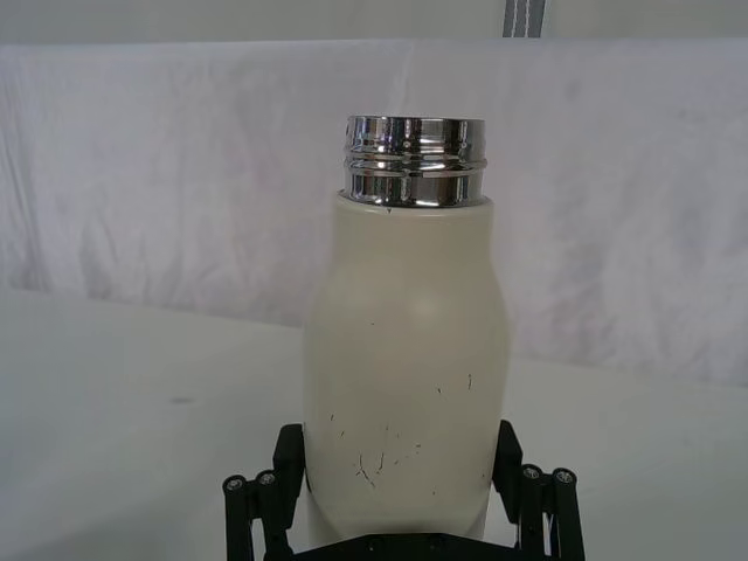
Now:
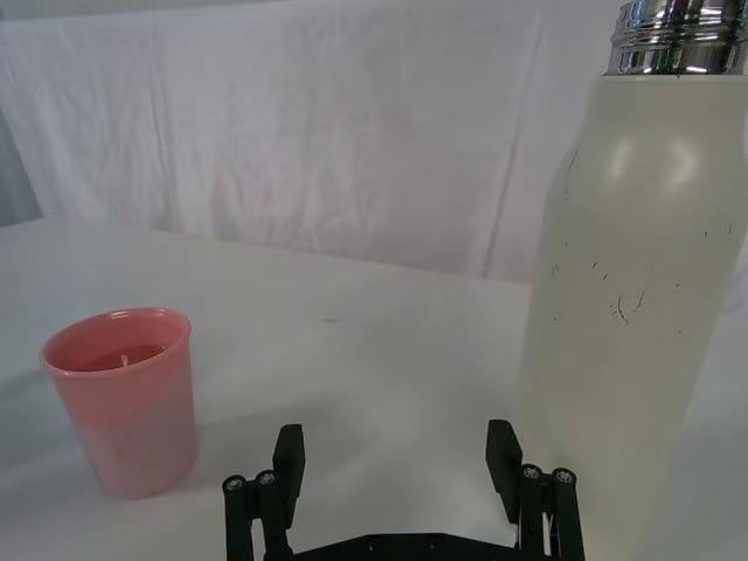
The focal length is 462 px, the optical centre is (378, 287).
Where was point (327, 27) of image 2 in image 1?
[197, 75]
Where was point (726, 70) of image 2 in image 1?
[458, 203]
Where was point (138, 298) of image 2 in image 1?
out of view
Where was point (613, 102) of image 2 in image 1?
[346, 230]
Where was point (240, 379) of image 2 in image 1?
[46, 490]
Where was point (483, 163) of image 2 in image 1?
hidden
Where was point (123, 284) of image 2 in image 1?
out of view
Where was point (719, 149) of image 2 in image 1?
[451, 294]
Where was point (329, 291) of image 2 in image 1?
[191, 361]
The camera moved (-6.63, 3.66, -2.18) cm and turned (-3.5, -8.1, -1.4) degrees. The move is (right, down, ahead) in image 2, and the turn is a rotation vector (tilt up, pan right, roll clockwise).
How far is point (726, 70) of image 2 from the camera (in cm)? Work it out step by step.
In image 1: (458, 203)
Lens distortion: small
With the camera's turn undone = (458, 203) rotated by (3.5, 8.1, 1.4) degrees = (532, 173)
Shift in x = 532 - 726 = -194 px
Pixels from centre = 532 - 378 = 154 px
Depth = (focal length · move right - pixels from centre · move ahead) / shift = (462 · (-6.63) - 154 · (-2.18)) / (-194) = (-3063.06 - (-335.72)) / (-194) = -2727.34 / (-194) = 14.1 cm
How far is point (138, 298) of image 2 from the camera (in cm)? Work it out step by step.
In image 1: out of view, so can't triangulate
Estimated depth ≈ 47.7 cm
